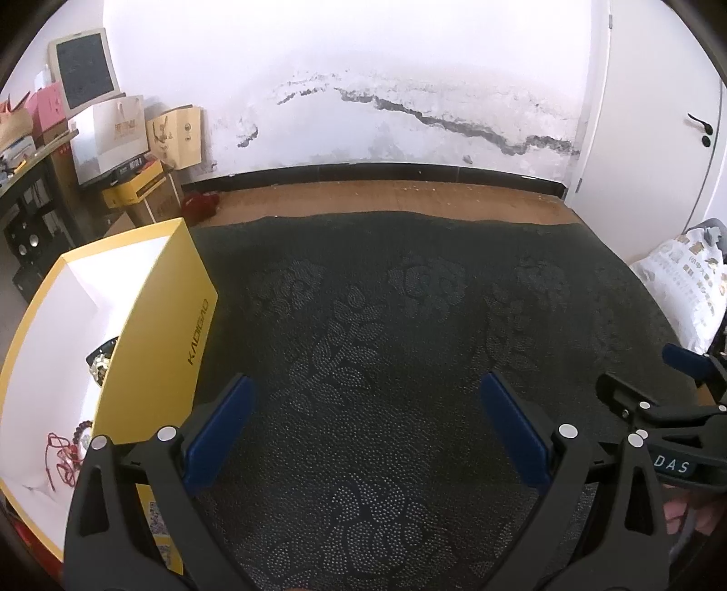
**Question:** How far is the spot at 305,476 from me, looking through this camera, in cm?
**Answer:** Close to 17.2 cm.

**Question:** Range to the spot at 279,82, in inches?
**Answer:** 41.4 in.

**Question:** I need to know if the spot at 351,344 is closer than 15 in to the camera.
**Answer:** yes

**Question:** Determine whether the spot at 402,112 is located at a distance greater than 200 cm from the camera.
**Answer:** no

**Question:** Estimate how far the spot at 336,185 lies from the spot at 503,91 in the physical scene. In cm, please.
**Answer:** I'd say 110.2 cm.

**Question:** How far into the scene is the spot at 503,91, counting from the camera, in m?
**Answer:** Approximately 1.072 m.

